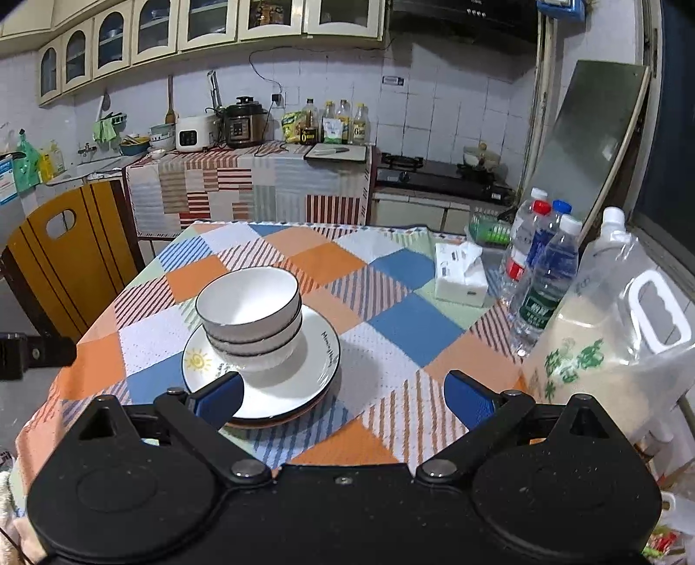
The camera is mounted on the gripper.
Compute the depth of the surface at (x=389, y=124) in camera coordinates. (Unit: mm) Answer in a sentence. -> The surface at (x=389, y=124) sits about 1623 millimetres away.
Compute the depth of the surface at (x=586, y=427) in camera coordinates. (Unit: mm) Answer in a sentence. -> The surface at (x=586, y=427) sits about 70 millimetres away.
Compute the depth of the surface at (x=213, y=397) in camera coordinates. (Unit: mm) Answer in a sentence. -> The surface at (x=213, y=397) sits about 103 millimetres away.
Compute the depth of the surface at (x=152, y=455) in camera coordinates. (Unit: mm) Answer in a sentence. -> The surface at (x=152, y=455) sits about 53 millimetres away.
